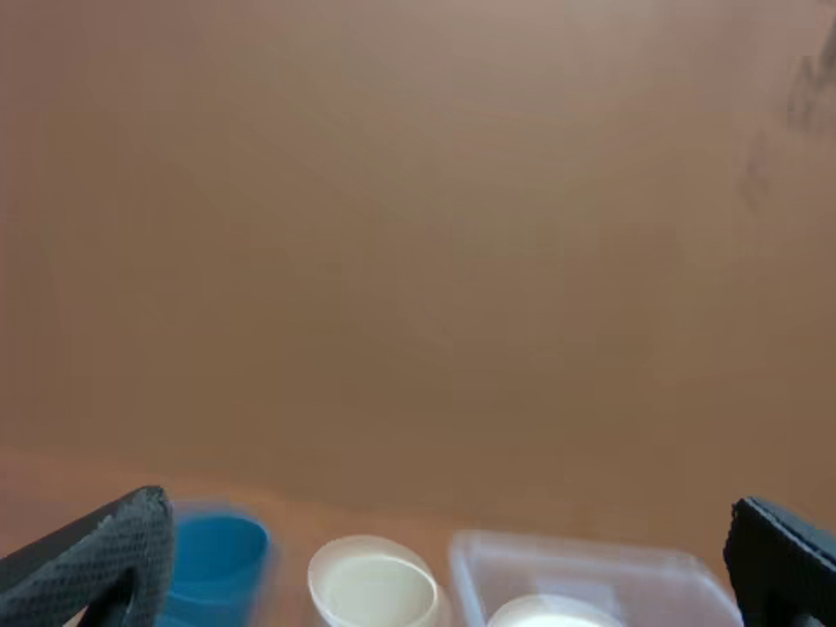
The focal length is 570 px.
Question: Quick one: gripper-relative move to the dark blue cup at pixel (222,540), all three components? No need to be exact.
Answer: left by 0.18 m; down by 0.27 m; forward by 0.23 m

